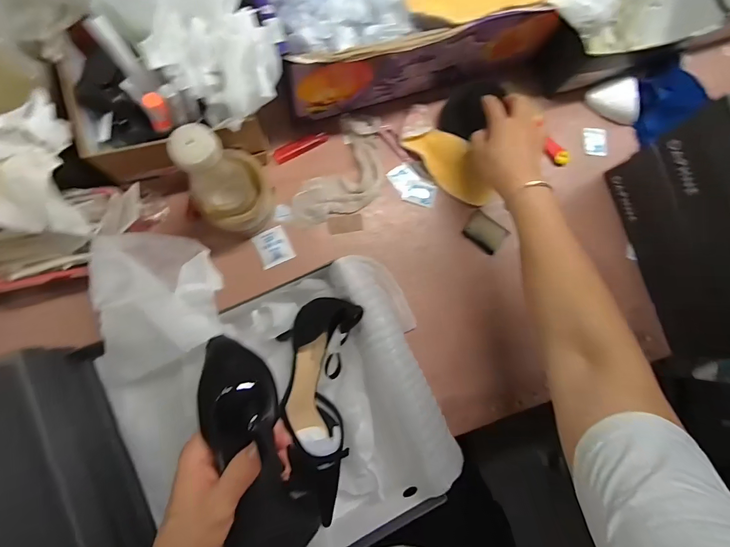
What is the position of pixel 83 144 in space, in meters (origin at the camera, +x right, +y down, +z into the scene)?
(-0.300, -0.138, 0.399)

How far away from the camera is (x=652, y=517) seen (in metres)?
0.233

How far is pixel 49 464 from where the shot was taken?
14.43 inches

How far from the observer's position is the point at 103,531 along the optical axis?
396 millimetres

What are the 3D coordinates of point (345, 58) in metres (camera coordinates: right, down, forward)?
(-0.021, -0.233, 0.407)

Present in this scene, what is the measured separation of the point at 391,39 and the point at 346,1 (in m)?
0.063

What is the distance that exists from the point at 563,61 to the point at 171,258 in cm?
59.2

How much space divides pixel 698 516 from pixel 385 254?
0.399m

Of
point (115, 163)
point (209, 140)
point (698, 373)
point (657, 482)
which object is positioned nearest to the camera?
point (657, 482)

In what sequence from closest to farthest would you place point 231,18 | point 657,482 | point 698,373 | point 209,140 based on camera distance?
point 657,482
point 209,140
point 231,18
point 698,373

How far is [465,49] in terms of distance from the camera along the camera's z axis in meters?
0.496

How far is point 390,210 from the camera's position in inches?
21.55

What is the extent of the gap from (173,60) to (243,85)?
2.77 inches

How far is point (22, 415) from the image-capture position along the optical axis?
35.7cm

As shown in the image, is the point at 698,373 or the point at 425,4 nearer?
the point at 425,4

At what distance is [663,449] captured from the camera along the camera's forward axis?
26.1 cm

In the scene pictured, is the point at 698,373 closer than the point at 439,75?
No

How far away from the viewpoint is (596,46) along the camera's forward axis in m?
0.591

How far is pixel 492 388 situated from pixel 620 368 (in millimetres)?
220

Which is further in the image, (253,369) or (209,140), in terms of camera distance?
(209,140)

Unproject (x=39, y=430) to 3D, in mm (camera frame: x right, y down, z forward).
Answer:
(-322, 155, 371)

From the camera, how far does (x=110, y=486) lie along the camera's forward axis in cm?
42.7
